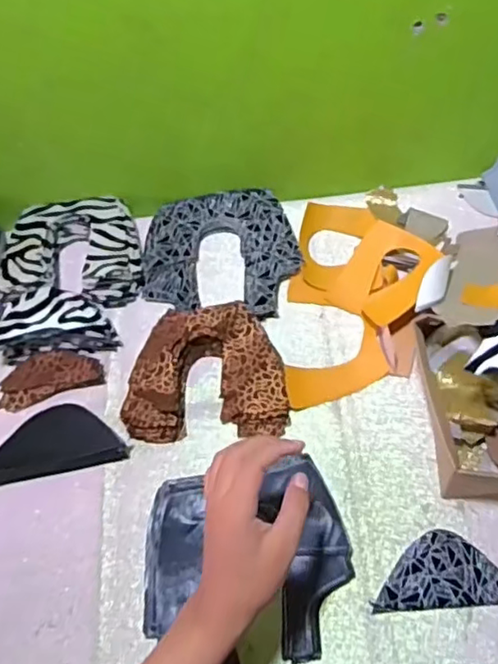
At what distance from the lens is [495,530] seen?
0.624 metres

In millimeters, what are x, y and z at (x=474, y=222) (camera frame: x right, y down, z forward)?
(307, -149, 784)

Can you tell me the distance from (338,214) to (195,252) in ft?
0.638

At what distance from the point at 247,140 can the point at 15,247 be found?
0.317 meters

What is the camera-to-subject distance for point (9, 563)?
2.286 feet

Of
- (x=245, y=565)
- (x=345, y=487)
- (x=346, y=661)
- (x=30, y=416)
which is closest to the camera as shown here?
(x=245, y=565)

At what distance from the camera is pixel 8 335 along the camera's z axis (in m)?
0.735

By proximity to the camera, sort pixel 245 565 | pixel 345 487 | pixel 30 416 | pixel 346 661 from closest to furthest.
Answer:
pixel 245 565 → pixel 346 661 → pixel 345 487 → pixel 30 416

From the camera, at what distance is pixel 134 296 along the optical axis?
2.606 feet

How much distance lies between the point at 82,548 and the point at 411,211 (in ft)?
1.787

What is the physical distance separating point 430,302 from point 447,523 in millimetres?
231

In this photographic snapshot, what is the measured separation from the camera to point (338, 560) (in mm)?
622

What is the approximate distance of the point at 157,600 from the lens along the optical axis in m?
0.632

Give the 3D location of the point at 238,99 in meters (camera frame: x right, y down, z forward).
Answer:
(-0.011, -0.274, 0.697)

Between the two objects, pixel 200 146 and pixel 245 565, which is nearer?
pixel 245 565

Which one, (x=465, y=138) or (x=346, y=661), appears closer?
(x=346, y=661)

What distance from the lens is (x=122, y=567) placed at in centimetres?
67.5

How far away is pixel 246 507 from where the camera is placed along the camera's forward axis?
0.446m

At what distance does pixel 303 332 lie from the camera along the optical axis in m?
0.749

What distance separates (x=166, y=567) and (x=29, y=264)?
0.390 meters

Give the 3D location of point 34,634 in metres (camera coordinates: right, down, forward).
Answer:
(-0.196, 0.281, 0.664)

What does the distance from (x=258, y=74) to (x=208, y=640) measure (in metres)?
0.540

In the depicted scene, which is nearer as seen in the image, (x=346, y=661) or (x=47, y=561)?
(x=346, y=661)
